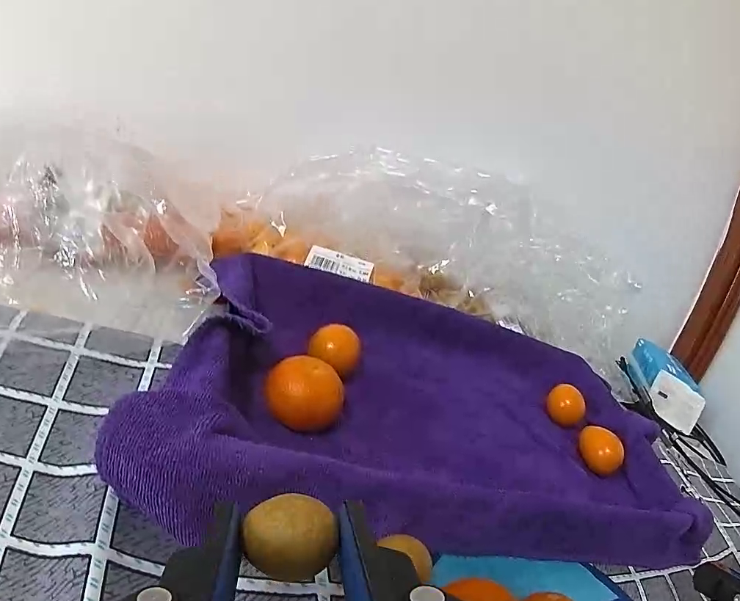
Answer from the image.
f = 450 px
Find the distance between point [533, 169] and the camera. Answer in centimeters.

50.4 cm.

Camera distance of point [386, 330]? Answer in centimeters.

It's 34.6 cm away.

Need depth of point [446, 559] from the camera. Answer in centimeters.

Roughly 17.7 cm.

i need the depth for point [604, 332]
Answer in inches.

Roughly 19.7 in from the viewpoint.

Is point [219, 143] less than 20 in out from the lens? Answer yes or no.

Yes.

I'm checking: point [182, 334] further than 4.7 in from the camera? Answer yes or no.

Yes.

